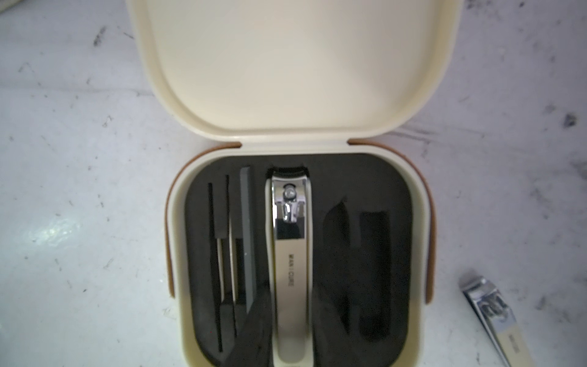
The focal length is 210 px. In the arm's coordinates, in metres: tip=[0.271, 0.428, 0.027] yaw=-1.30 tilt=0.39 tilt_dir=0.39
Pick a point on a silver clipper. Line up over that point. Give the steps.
Silver clipper: pixel (290, 228)
Going straight down, the gripper lands at: (291, 297)
Gap right in the image: about 0.000 m
Gap up in the image: about 0.032 m
Image right, in the arm's axes = (cos(yaw), sin(yaw)) = (cos(-1.30), sin(-1.30)) = (0.267, -0.964)
Image up, in the arm's axes = (-sin(yaw), cos(yaw)) = (0.964, 0.267)
Move = gap right * image right + gap up * image up = 0.000 * (0.267, -0.964) + 0.032 * (0.964, 0.267) = (0.031, 0.009) m
New position = tip + move = (0.271, 0.428) + (0.031, 0.009) = (0.302, 0.437) m
Length of the move = sqrt(0.031^2 + 0.009^2) = 0.032 m
Already lined up (within 0.02 m)? 0.032 >= 0.02, so no
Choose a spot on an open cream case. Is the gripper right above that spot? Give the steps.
Open cream case: pixel (295, 63)
Going straight down, the gripper lands at: (291, 297)
Gap right in the image: about 0.001 m
Gap up in the image: about 0.091 m
Image right, in the arm's axes = (cos(yaw), sin(yaw)) = (cos(-1.30), sin(-1.30)) = (0.267, -0.964)
Image up, in the arm's axes = (-sin(yaw), cos(yaw)) = (0.964, 0.267)
Move = gap right * image right + gap up * image up = 0.001 * (0.267, -0.964) + 0.091 * (0.964, 0.267) = (0.088, 0.023) m
New position = tip + move = (0.271, 0.428) + (0.088, 0.023) = (0.359, 0.451) m
Length of the move = sqrt(0.088^2 + 0.023^2) = 0.091 m
Lined up (within 0.02 m)? 0.091 >= 0.02, so no
